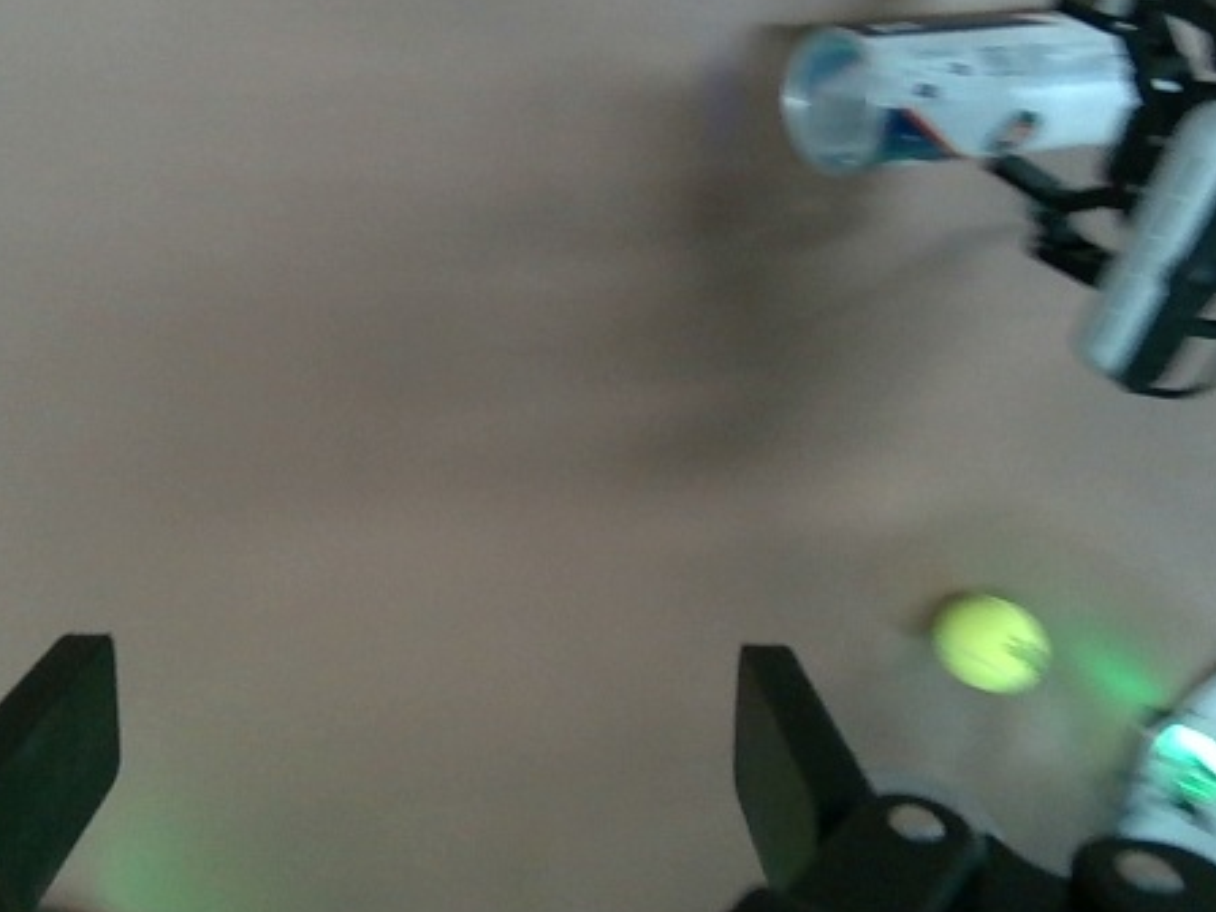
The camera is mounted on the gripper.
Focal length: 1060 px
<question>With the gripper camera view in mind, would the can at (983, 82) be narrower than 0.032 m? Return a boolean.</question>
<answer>False</answer>
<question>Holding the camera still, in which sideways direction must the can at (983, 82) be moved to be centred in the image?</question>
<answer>Left.</answer>
